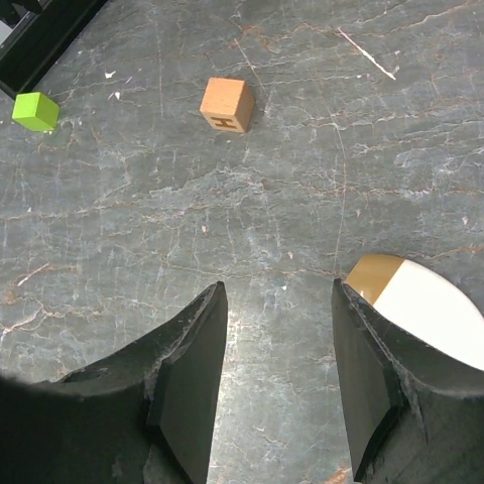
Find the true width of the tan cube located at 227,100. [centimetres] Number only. 3.9
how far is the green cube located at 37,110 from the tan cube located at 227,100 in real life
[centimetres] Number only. 17.9
